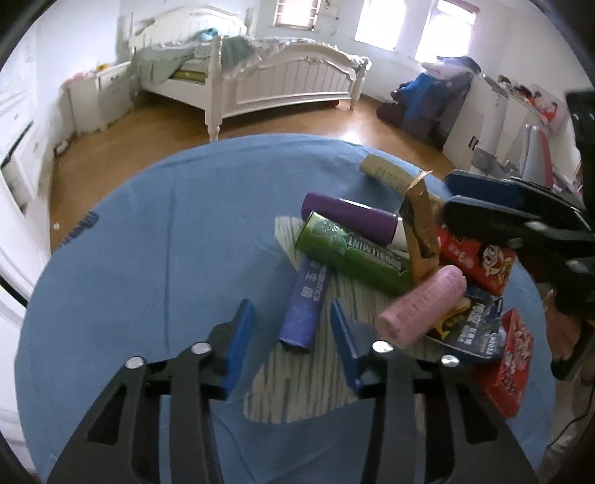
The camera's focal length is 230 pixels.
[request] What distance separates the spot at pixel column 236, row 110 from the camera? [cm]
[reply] Somewhere near 125.5 cm.
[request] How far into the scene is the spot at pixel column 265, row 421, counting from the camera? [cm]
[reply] 8.9 cm or so.
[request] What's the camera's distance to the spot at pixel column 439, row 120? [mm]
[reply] I'd say 1970 mm.
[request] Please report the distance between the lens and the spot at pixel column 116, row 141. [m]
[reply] 1.253 m, roughly.
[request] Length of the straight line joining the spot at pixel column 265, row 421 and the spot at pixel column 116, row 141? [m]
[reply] I get 2.025 m.
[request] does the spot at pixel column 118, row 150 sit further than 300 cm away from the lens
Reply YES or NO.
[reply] NO
